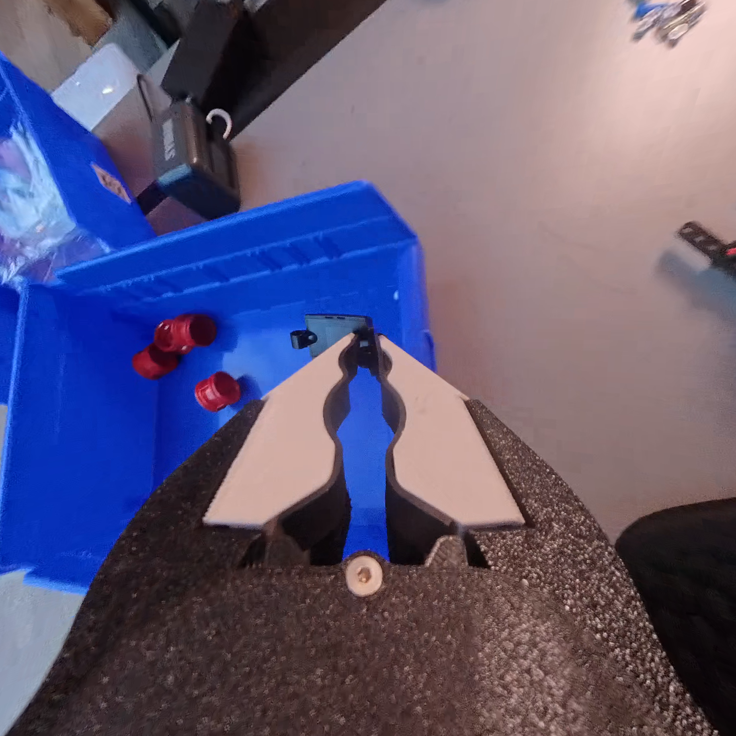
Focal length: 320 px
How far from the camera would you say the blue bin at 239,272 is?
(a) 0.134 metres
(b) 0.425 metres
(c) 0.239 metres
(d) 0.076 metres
c
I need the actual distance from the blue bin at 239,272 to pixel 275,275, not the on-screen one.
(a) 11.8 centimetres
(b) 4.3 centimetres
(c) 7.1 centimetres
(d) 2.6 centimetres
d
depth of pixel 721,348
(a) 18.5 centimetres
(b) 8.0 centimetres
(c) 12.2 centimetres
a
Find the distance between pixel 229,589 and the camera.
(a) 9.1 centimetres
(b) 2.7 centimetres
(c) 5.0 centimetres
c
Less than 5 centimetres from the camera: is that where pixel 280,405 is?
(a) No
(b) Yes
a
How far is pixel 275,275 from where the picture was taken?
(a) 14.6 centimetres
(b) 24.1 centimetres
b
